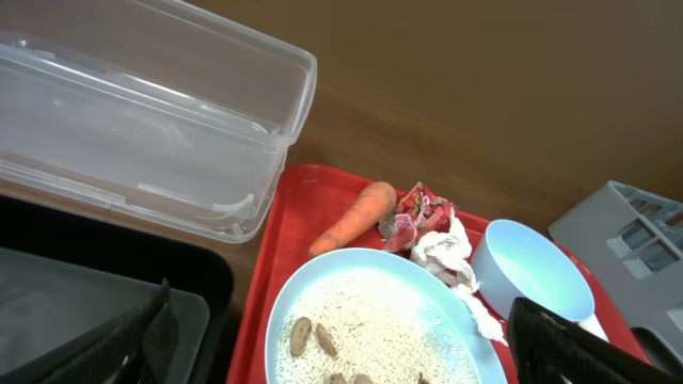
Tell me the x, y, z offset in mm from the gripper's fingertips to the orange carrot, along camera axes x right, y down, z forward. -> (35, -25, 252)
